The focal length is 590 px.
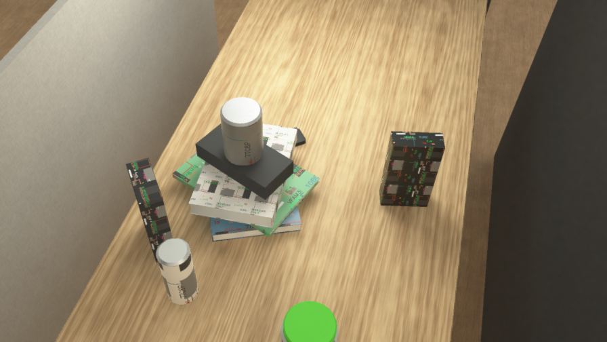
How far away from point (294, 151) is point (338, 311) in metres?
0.380

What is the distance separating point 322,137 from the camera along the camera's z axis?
50.96 inches

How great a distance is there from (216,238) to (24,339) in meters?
0.513

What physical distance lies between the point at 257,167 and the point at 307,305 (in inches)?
12.25

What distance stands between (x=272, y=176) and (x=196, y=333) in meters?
0.303

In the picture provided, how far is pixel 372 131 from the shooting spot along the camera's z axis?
1.311 meters

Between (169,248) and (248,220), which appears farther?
(248,220)

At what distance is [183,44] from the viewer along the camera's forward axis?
1.767 meters

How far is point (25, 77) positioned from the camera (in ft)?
3.535

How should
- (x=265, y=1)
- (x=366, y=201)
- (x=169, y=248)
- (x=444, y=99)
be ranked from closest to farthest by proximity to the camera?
1. (x=169, y=248)
2. (x=366, y=201)
3. (x=444, y=99)
4. (x=265, y=1)

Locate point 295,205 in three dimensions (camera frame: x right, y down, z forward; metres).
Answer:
(-0.015, 0.066, 1.139)

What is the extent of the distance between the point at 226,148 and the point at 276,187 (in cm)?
11.8

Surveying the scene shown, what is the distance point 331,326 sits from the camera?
2.826ft

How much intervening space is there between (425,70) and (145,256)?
79.9 centimetres

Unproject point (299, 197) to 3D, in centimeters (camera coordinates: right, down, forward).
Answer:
(-0.8, 5.0, 114.4)

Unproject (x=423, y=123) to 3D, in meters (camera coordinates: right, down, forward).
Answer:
(0.270, -0.106, 1.331)

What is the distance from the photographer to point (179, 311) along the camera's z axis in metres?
1.017

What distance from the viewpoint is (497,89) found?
2.354m

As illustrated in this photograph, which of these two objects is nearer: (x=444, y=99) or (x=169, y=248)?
(x=169, y=248)

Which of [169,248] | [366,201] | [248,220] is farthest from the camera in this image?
[366,201]

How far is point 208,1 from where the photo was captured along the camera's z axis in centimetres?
188.5

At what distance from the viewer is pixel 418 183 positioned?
1122 mm
